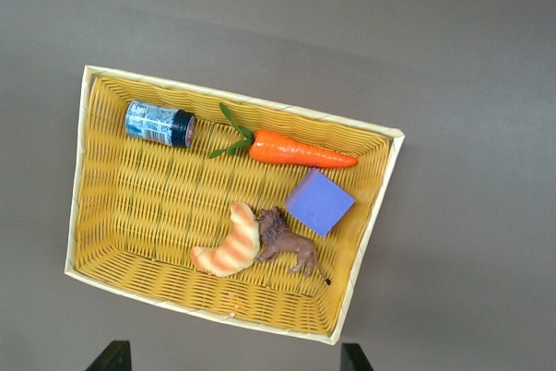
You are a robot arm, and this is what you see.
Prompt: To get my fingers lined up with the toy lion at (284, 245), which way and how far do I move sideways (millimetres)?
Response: right by 43 millimetres

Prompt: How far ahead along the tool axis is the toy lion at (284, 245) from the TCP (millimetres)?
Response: 329 millimetres

